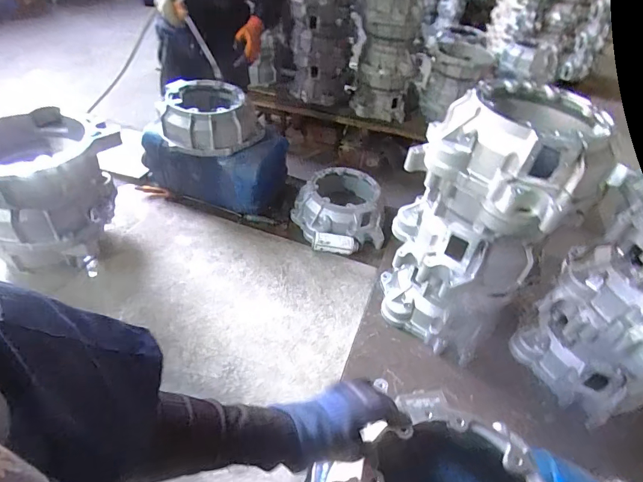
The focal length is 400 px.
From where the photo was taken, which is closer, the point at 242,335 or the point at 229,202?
the point at 242,335

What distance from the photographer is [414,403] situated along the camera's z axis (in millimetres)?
578

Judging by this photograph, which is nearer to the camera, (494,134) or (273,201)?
(494,134)

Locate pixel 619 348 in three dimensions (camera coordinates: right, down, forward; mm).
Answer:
(609, 221, 808)

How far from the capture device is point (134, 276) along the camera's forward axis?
44.93 inches

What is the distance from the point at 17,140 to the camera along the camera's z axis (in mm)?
1050

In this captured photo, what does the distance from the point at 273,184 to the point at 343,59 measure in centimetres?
117.6

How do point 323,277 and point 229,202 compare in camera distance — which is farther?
point 229,202

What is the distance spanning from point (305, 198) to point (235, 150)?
282 mm

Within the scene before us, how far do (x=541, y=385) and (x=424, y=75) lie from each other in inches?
66.01

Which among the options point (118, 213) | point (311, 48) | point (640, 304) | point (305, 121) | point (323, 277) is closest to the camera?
point (640, 304)

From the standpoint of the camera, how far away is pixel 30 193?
912mm

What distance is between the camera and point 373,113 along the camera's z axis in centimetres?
223.9

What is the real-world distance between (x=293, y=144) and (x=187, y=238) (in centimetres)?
150.3

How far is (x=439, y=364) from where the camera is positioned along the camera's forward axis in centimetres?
104.0

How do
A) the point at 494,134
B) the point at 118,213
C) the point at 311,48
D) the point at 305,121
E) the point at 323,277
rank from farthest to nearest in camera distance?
the point at 305,121 > the point at 311,48 > the point at 118,213 > the point at 323,277 > the point at 494,134

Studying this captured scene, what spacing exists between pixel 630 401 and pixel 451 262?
58.2 centimetres

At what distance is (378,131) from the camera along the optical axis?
227.3cm

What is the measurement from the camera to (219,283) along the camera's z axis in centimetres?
116.3

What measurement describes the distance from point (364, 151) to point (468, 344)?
1612 mm

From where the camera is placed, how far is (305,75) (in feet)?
7.060

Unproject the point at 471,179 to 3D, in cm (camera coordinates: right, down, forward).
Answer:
(27.5, -11.2, 72.6)

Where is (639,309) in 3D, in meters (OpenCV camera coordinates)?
(0.629, 0.135, 0.783)
